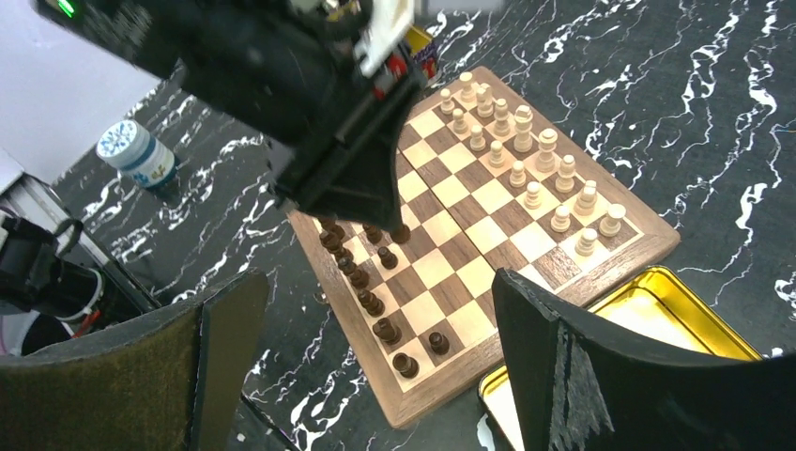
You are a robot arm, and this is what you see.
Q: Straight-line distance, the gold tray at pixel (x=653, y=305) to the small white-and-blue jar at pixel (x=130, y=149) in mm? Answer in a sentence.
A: distance from the gold tray at pixel (x=653, y=305) to the small white-and-blue jar at pixel (x=130, y=149) is roughly 603 mm
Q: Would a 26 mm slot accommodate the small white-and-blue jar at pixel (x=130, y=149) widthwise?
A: No.
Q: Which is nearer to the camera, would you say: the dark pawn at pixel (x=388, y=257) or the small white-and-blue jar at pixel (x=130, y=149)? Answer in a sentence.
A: Of the dark pawn at pixel (x=388, y=257) and the small white-and-blue jar at pixel (x=130, y=149), the one in front from the camera's view is the dark pawn.
